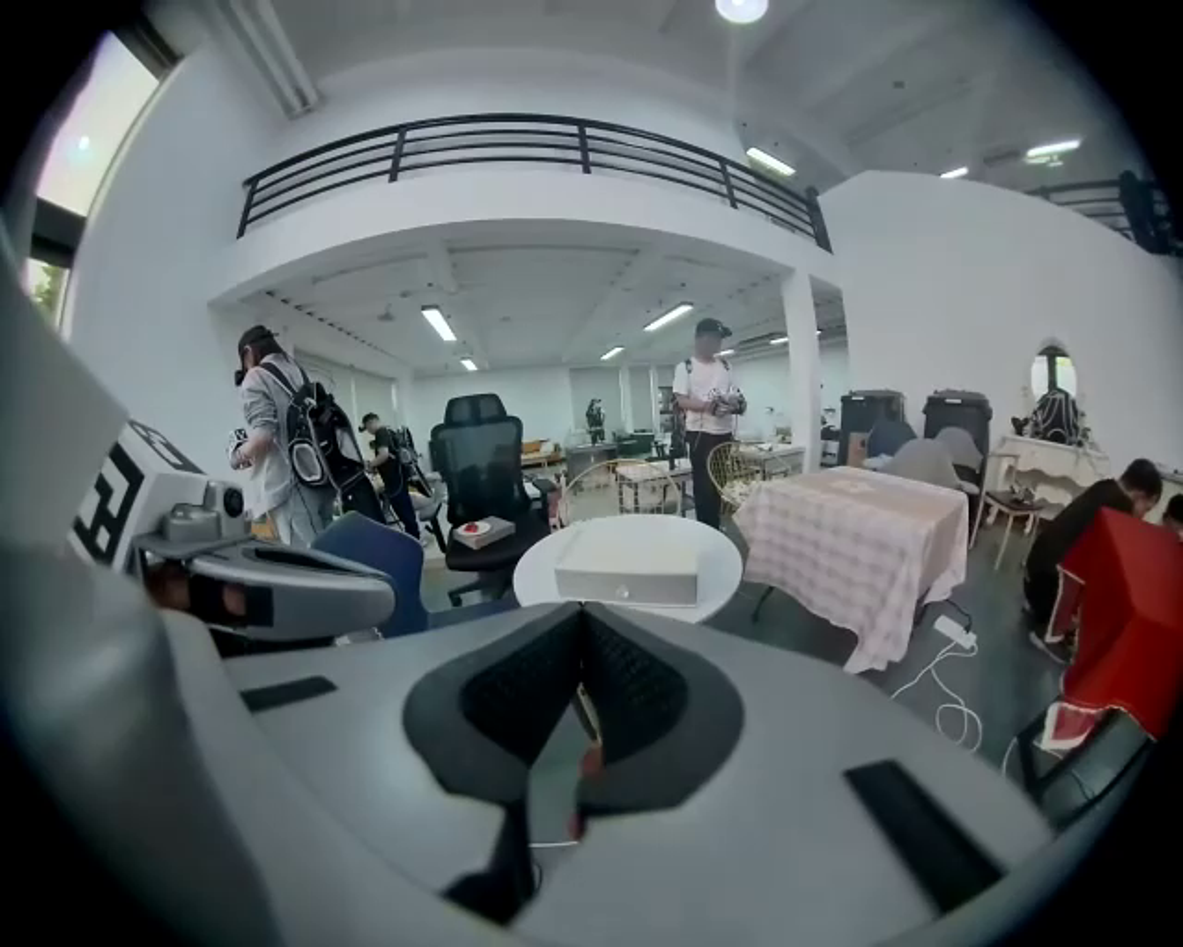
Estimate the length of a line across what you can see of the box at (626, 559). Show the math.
True size ≈ 23.4 cm
Edges: (559, 557), (698, 563)
Size in pixels = √((698 - 559)² + (563 - 557)²) = 139 px
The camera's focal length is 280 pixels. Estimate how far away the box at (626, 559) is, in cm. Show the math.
Depth = focal length · true size / size in pixels = 280 · 23.4 / 139 = 47.1 cm
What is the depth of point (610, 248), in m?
2.302
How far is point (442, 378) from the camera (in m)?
5.003
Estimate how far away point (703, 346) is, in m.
1.680
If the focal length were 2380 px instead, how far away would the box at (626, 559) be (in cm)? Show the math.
Depth = focal length · true size / size in pixels = 2380 · 23.4 / 139 = 400.7 cm
